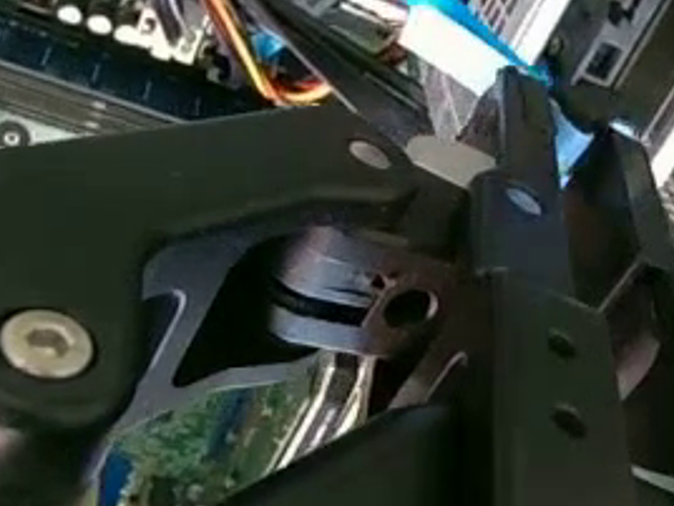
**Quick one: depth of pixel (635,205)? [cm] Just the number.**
13.4

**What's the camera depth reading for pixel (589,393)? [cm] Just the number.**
8.5

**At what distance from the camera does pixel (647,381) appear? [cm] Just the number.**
11.1

